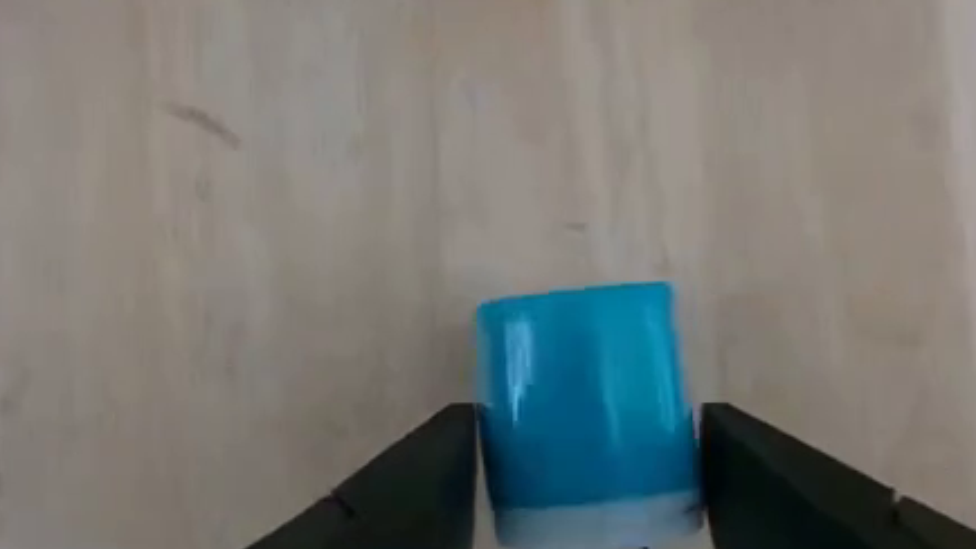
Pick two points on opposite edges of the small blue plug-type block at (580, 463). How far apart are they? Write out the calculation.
True span ≈ 2.8 cm
Endpoints: (486, 475), (698, 449)
Span in the image = √((698 - 486)² + (475 - 449)²) = 214 px
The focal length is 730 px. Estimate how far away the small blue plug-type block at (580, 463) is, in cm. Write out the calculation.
Depth = focal length × true span / span in the image = 730 × 2.8 / 214 = 9.6 cm
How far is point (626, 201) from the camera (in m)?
0.124
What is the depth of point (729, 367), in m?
0.124
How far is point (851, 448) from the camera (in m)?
0.125
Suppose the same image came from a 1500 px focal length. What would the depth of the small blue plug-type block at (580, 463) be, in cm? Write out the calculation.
Depth = focal length × true span / span in the image = 1500 × 2.8 / 214 = 19.6 cm
